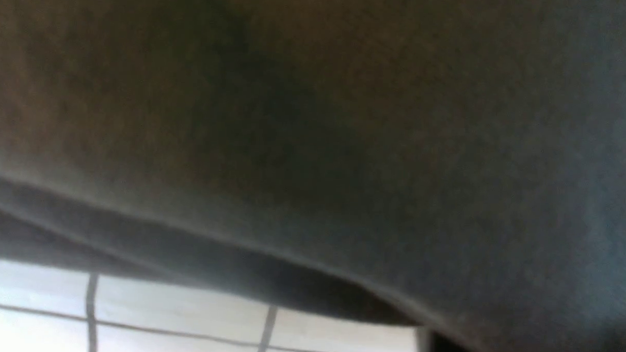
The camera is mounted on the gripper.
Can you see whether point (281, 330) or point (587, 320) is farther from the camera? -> point (281, 330)
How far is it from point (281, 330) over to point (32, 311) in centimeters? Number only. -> 7
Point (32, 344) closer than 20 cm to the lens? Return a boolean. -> true
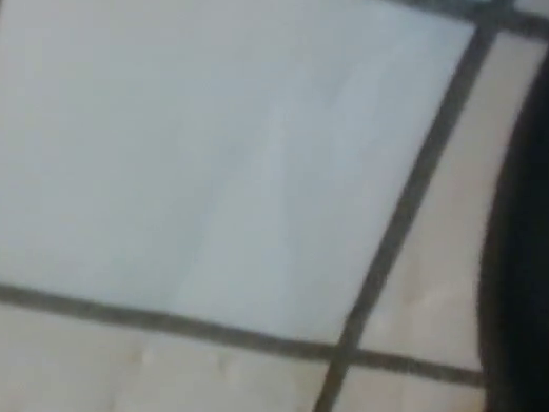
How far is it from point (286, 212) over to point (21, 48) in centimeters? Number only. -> 3
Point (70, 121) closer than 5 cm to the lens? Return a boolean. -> false
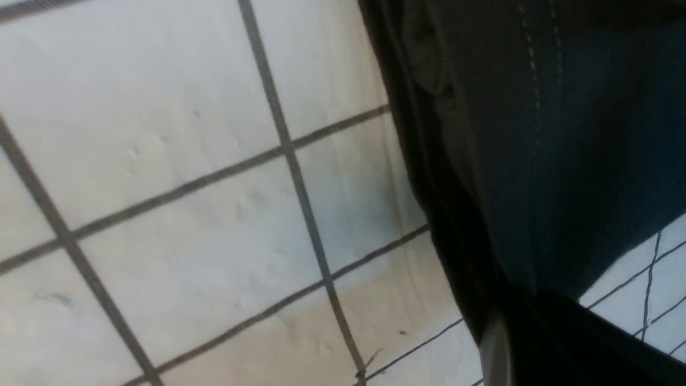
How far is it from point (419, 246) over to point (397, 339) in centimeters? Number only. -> 3
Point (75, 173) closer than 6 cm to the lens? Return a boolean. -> false
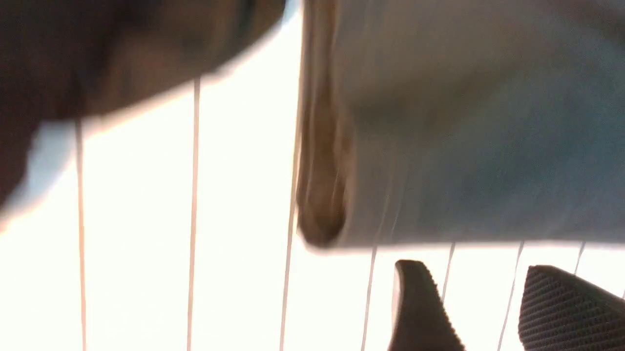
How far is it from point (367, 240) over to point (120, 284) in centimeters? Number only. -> 12
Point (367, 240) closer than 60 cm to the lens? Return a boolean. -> true
